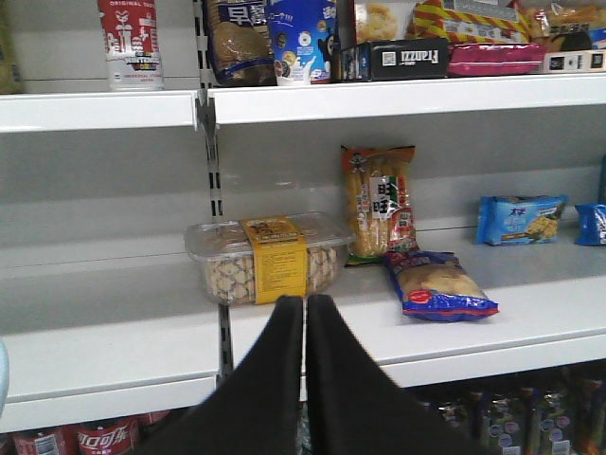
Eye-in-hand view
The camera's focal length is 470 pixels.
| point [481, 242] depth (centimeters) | 85.3 |
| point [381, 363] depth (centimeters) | 51.8 |
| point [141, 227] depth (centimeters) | 79.6 |
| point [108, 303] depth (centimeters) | 68.3 |
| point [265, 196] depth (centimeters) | 82.1 |
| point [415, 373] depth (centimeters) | 52.3 |
